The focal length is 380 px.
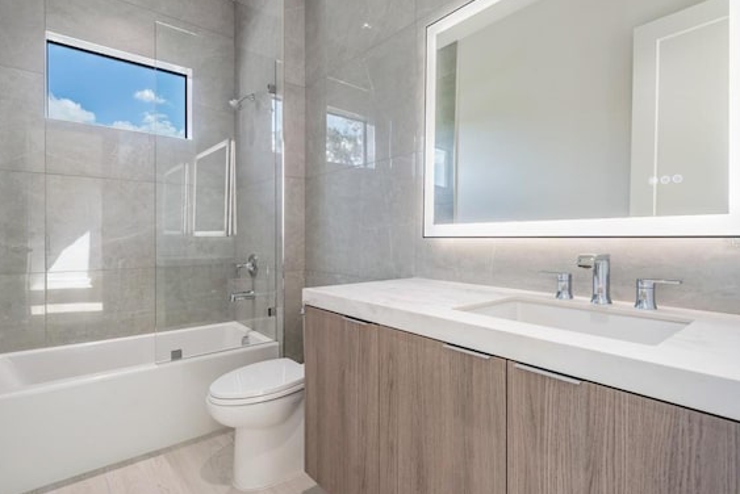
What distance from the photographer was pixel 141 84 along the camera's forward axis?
2680 millimetres

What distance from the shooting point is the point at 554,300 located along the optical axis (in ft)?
3.98

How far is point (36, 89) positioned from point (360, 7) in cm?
203

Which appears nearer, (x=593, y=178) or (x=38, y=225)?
(x=593, y=178)

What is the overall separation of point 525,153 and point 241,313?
6.18ft

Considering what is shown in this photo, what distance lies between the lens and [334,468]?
132 centimetres

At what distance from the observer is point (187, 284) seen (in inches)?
90.3

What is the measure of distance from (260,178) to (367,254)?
95cm

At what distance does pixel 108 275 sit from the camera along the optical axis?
252cm

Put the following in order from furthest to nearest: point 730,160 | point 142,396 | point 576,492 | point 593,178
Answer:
1. point 142,396
2. point 593,178
3. point 730,160
4. point 576,492

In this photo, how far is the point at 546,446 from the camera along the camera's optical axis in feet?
2.43

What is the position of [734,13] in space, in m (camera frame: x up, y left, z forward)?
(0.58, -0.91, 0.93)

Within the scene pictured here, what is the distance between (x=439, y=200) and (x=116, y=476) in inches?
77.7

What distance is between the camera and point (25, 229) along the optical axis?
89.0 inches

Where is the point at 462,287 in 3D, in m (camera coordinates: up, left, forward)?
(-0.16, -0.36, 1.49)

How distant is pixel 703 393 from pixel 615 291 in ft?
2.10

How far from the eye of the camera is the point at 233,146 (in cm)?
240

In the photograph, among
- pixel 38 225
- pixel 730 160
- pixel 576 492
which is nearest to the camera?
pixel 576 492

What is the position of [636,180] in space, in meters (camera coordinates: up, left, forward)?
(0.20, -0.79, 1.12)

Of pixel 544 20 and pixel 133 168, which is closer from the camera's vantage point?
pixel 544 20

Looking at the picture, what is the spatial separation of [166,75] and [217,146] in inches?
18.8

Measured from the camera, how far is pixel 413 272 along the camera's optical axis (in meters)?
1.79

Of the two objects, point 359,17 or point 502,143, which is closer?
point 502,143
